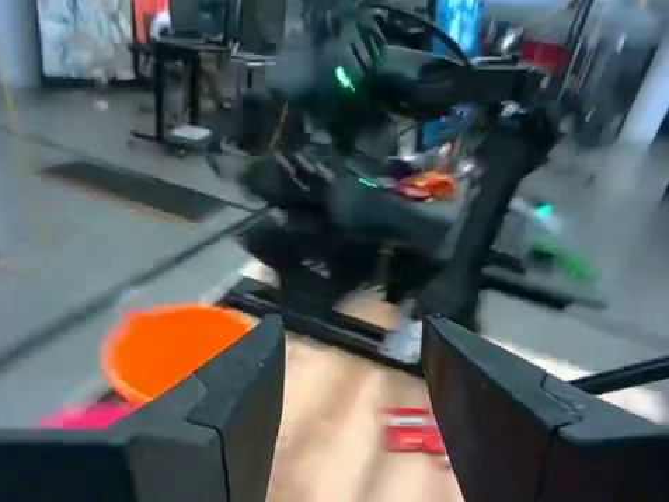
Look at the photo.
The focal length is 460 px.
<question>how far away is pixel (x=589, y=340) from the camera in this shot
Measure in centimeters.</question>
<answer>238.5</answer>
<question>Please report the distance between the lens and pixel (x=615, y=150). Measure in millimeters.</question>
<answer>5189</answer>
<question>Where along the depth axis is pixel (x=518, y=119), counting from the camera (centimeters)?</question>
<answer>56.4</answer>
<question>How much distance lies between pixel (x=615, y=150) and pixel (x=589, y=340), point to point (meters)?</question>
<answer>3.693</answer>
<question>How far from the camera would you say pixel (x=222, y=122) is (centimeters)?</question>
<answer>454.6</answer>
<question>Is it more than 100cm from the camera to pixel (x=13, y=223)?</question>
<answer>yep</answer>
